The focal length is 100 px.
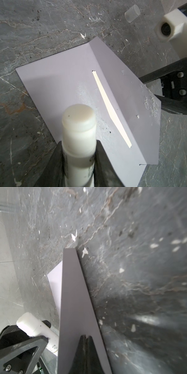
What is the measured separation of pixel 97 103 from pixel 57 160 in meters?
0.09

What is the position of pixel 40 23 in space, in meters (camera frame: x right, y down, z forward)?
(-0.066, -0.082, 0.119)

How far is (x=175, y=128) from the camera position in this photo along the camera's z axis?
32.3 cm

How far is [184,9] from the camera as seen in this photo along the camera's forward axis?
0.522 ft

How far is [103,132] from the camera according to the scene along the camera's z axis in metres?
0.15

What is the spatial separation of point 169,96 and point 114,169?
0.407 feet

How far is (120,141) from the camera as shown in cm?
17.4

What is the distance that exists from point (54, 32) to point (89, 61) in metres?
0.06

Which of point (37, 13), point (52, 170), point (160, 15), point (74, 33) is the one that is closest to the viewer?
point (52, 170)

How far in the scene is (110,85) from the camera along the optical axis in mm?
181

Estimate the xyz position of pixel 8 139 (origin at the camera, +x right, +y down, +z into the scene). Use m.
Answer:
(-0.075, 0.038, 0.085)

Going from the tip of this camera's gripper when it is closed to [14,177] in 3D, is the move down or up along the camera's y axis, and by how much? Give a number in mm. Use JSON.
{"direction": "down", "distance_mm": 21}

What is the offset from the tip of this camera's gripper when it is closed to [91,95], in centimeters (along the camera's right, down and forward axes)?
(0.9, -4.5, 5.6)

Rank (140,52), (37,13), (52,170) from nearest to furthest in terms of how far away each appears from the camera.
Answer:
(52,170)
(37,13)
(140,52)

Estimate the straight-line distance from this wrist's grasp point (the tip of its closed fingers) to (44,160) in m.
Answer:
0.04

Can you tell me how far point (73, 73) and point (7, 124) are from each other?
89 millimetres

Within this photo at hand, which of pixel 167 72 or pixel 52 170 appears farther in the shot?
pixel 167 72

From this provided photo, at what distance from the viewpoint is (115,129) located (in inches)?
6.72

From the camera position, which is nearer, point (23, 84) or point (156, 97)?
point (23, 84)

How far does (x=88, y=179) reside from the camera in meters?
0.08

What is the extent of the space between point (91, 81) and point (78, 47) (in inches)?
1.99

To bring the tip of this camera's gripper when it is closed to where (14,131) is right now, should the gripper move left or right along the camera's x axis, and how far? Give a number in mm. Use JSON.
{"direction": "left", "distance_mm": 59}

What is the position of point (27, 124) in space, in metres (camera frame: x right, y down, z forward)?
(-0.065, 0.028, 0.096)

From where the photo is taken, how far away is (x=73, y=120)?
0.06 meters

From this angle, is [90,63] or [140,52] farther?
[140,52]

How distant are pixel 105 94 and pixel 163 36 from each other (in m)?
0.12

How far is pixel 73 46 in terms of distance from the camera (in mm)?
146
